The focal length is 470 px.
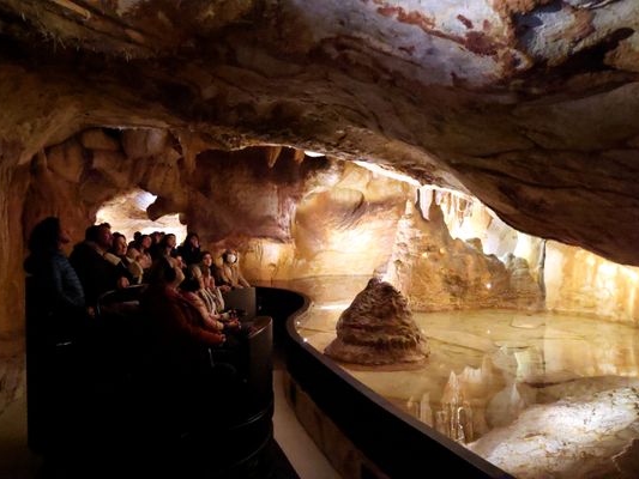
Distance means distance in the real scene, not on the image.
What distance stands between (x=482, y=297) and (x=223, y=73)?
908cm

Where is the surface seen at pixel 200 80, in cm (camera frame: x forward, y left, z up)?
(408, 103, 137)

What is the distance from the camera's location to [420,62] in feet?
9.30

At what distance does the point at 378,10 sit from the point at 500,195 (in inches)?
91.4

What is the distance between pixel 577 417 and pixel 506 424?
2.48 ft

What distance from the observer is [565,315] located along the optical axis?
10.5 metres

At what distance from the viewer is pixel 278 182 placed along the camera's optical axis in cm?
1274

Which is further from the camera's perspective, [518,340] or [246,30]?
[518,340]

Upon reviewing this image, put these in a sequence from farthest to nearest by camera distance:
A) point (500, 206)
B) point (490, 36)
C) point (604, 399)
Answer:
point (604, 399) > point (500, 206) > point (490, 36)

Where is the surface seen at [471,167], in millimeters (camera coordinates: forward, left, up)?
(4029, -1282, 611)

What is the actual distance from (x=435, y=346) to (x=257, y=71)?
5716mm

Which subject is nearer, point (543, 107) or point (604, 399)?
point (543, 107)

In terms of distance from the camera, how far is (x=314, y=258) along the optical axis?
15172 mm

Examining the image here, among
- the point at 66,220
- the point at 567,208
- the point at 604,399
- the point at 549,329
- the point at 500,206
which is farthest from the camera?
the point at 549,329

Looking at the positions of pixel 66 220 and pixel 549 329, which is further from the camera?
pixel 549 329

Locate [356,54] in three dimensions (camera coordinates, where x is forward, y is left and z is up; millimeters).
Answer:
(3003, -234, 1169)

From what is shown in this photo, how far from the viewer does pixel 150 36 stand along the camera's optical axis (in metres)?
3.23

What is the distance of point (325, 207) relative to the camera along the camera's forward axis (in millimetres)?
15163

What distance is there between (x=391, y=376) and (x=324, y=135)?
3.25 m

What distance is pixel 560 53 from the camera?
2.38 meters

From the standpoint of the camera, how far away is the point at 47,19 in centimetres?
303

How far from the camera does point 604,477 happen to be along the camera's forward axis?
3632 mm

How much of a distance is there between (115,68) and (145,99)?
66 cm
